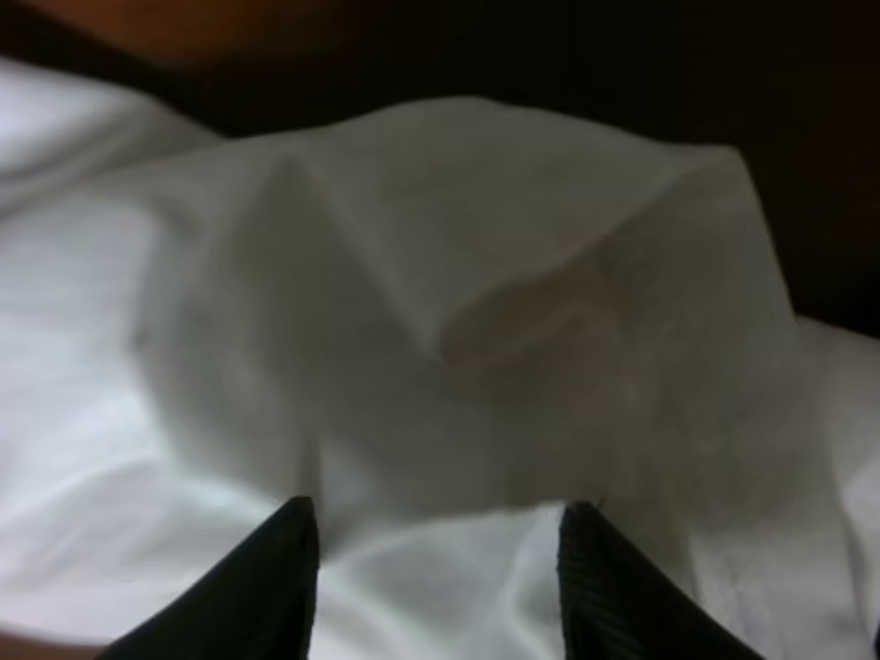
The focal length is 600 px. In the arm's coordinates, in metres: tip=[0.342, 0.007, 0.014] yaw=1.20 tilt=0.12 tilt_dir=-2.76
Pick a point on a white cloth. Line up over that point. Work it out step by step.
White cloth: pixel (435, 299)
Going straight down, the gripper lands at: (441, 523)
Offset right in the image ≈ -0.001 m
Offset up in the image ≈ 0.037 m
Image right, in the arm's axes = (cos(yaw), sin(yaw)) = (cos(1.20), sin(1.20)) = (0.362, 0.932)
Image up, in the arm's axes = (-sin(yaw), cos(yaw)) = (-0.932, 0.362)
Move = offset right × image right + offset up × image up = -0.001 × (0.362, 0.932) + 0.037 × (-0.932, 0.362) = (-0.035, 0.012) m
Target = tip + move = (0.342, 0.007) + (-0.035, 0.012) = (0.307, 0.019) m
Length of the move = √((-0.035)² + 0.012²) = 0.037 m
Lined up to begin with (within 0.02 m)? 0.037 ≥ 0.02, so no
